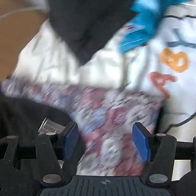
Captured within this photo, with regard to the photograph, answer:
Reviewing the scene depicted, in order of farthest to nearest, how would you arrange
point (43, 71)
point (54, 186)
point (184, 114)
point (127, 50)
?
point (43, 71) → point (127, 50) → point (184, 114) → point (54, 186)

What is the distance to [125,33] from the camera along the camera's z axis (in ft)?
0.905

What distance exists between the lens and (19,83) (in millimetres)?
428

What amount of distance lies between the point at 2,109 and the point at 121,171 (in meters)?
0.407

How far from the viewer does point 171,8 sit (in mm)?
240

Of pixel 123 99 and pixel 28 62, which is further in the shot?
pixel 28 62

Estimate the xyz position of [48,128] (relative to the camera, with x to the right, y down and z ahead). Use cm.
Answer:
(-9.2, 5.8, 32.4)

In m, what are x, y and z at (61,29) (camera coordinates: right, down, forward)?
(-0.083, -0.150, 0.374)

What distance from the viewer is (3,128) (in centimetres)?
45.2

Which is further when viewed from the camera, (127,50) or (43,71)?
(43,71)

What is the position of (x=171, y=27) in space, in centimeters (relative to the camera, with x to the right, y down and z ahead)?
(10.7, -10.1, 23.2)

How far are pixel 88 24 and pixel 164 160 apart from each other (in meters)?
0.294

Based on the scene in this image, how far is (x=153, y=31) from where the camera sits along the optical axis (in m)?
0.239

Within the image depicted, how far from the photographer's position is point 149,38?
24.3 cm

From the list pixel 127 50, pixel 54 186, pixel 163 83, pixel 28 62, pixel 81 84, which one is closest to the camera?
pixel 54 186

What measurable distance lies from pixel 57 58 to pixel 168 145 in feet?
1.168

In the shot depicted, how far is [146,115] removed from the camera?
0.215 metres

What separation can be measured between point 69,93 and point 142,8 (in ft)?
0.620

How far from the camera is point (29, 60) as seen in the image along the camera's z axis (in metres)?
0.483

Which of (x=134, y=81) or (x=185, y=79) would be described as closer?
(x=185, y=79)

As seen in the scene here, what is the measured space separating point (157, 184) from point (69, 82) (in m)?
0.304

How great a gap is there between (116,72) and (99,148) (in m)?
0.117

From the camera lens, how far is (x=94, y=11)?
0.306 metres
